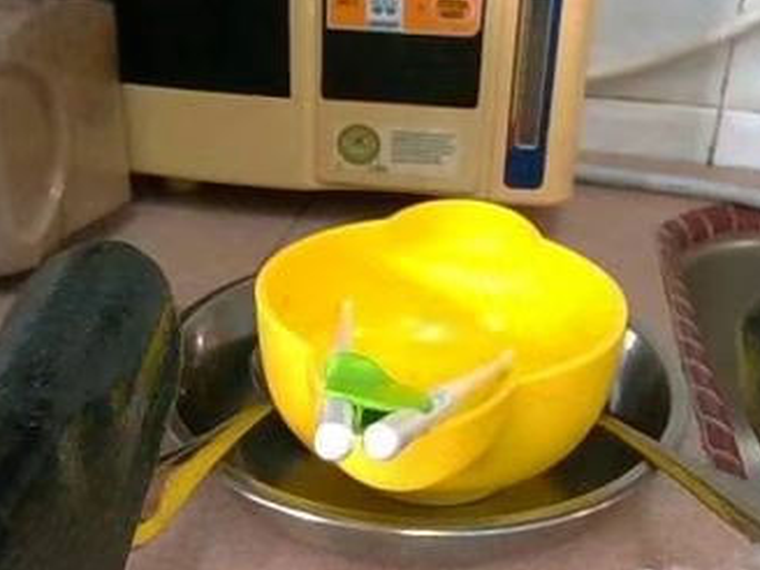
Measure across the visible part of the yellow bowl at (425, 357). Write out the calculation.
Actual size ≈ 10.2 cm
Opposite edges: (274, 402), (624, 300)
Size in pixels = √((624 − 274)² + (402 − 300)²) = 365 px
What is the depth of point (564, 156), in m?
0.423
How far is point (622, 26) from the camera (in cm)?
54.4
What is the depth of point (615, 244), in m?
0.449
